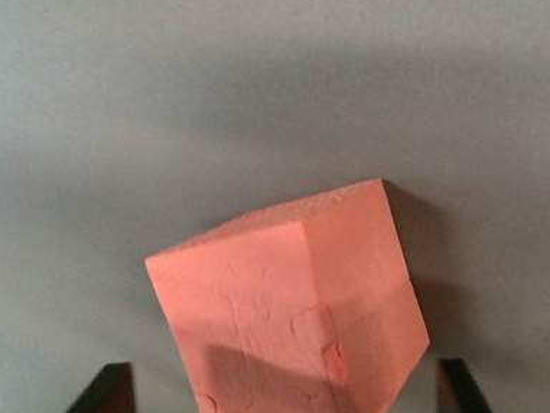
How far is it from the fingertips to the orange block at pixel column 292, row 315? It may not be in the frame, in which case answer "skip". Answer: 36 mm
